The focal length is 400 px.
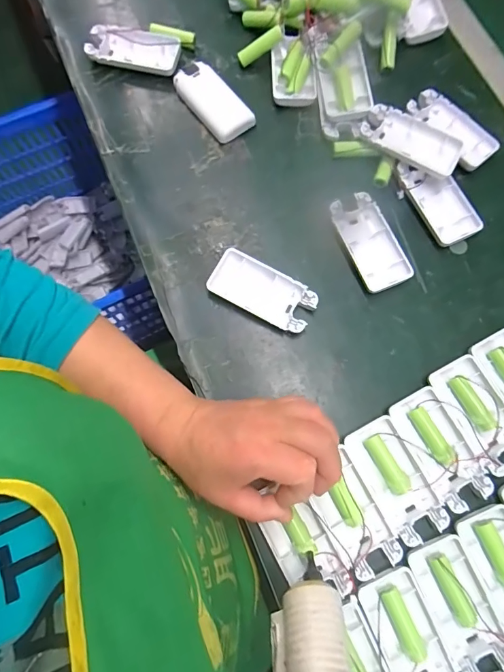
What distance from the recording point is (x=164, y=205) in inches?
15.15

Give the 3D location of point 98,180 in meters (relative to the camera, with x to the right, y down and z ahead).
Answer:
(-0.397, -0.403, 1.036)

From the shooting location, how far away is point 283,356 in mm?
355

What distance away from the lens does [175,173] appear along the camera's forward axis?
0.391m

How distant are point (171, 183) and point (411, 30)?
29.8 cm

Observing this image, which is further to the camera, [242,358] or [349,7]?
[349,7]

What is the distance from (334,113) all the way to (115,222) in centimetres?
80.4

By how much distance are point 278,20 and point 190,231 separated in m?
0.228

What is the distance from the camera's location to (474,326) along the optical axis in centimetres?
36.0

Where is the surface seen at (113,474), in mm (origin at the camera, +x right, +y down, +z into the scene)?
(-74, 74, 214)

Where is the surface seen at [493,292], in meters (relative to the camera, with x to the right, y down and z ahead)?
(0.223, -0.040, 0.369)

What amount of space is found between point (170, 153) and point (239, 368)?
0.225 m

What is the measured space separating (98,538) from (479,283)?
1.206ft

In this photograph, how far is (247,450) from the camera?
26.5 centimetres

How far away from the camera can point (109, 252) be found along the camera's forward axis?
1070 mm

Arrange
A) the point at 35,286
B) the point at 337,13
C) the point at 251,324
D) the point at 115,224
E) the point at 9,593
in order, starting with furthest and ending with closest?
the point at 115,224, the point at 337,13, the point at 251,324, the point at 35,286, the point at 9,593

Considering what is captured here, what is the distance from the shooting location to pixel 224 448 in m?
0.269

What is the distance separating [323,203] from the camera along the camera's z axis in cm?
38.5

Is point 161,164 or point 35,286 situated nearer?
point 35,286

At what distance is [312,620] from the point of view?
0.249 metres

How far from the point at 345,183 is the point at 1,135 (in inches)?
31.74

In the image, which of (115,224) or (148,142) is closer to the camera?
(148,142)

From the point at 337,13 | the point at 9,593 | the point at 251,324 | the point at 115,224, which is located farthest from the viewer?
the point at 115,224
